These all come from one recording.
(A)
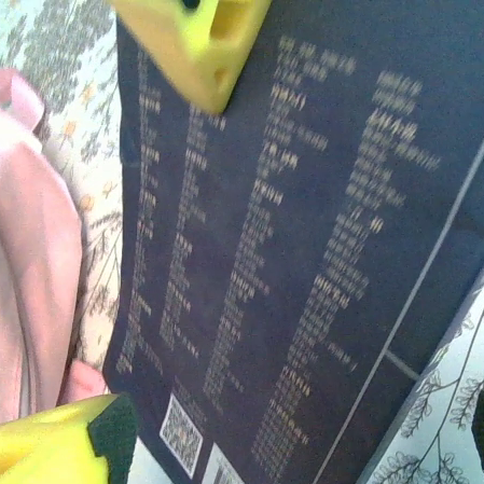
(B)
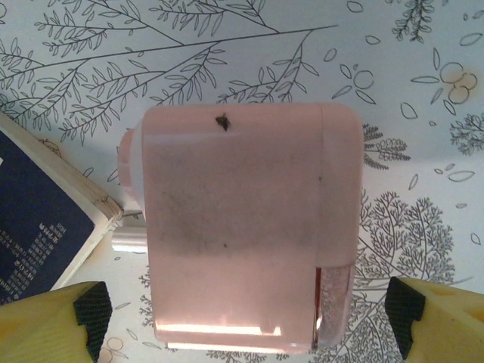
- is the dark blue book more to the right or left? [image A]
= right
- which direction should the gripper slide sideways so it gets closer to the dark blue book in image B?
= left
